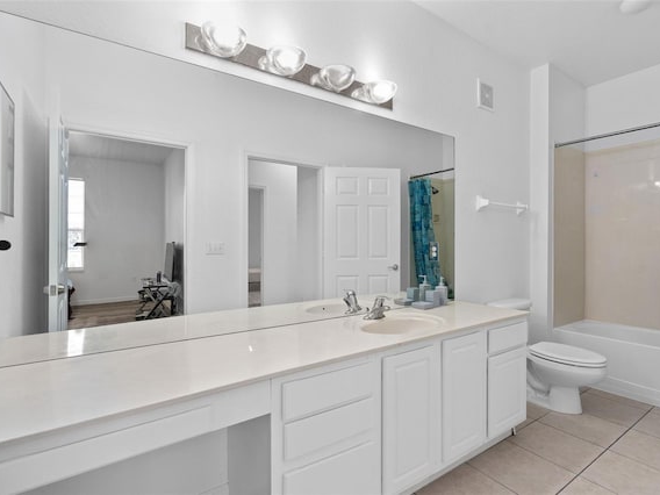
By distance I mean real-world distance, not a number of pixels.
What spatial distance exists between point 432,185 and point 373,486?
174 cm

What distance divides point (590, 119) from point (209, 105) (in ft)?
11.7

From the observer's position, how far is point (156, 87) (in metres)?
1.45

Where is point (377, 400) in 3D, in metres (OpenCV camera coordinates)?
(0.19, 0.60, 1.42)

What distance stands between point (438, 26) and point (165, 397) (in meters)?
2.65

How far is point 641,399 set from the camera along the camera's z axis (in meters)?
2.67

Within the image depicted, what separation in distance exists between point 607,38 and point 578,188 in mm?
1211

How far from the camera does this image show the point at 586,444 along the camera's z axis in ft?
6.90

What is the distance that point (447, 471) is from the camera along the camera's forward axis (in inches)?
71.8

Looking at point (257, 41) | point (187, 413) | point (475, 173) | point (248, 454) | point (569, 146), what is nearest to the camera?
point (187, 413)

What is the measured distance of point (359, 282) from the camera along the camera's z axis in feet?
6.63

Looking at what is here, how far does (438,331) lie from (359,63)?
4.98ft

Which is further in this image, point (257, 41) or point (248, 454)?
point (257, 41)

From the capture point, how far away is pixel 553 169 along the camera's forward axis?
3.06 meters

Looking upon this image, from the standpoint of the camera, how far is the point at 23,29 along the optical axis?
1.25 meters

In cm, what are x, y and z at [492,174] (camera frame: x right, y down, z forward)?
(127, -57, 280)

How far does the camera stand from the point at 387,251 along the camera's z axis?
213 cm

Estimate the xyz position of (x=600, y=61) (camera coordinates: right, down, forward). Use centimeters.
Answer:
(221, -153, 291)

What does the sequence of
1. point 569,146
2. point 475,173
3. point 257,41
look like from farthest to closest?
point 569,146 → point 475,173 → point 257,41

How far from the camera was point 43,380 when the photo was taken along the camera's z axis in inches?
42.7

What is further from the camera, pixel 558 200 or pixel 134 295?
pixel 558 200

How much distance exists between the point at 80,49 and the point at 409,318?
72.8 inches

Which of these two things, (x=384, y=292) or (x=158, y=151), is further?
(x=384, y=292)
